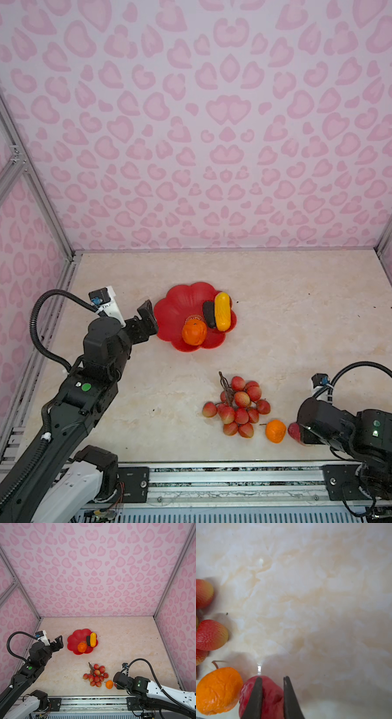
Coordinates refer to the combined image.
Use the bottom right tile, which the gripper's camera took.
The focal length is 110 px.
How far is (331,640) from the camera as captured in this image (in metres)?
0.136

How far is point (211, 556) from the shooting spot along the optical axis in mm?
146

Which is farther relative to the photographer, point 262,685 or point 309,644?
point 309,644

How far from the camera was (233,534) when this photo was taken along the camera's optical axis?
145 millimetres

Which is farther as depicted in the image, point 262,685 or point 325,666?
point 325,666

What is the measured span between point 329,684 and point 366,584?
0.110 metres

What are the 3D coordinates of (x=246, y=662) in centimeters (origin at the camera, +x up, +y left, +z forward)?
(-5.3, 6.5, 13.9)

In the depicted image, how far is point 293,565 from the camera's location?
140 millimetres

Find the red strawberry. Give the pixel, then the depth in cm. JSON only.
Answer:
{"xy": [272, 694], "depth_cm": 8.6}

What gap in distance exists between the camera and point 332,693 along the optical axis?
13.5cm

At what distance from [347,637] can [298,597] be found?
0.069 m

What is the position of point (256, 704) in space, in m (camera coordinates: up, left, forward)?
(-0.047, 0.023, 0.063)

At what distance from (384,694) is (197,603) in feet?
0.752

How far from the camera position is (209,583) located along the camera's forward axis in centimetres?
14.4

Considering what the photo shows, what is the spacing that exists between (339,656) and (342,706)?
0.052m

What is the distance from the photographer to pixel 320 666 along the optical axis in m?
0.136

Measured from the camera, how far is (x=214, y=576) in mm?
145
